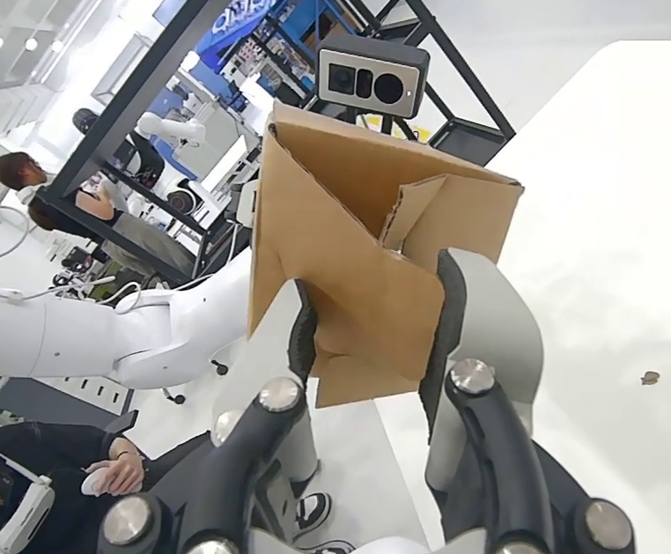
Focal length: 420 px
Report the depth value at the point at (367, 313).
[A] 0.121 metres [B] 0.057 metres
A
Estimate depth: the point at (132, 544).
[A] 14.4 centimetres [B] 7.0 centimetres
B
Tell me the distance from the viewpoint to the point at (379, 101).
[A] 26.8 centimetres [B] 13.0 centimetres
A
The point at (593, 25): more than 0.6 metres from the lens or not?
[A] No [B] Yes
B
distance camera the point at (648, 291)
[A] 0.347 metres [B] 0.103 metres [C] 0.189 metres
A
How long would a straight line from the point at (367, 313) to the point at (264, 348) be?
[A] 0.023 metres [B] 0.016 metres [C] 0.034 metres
C
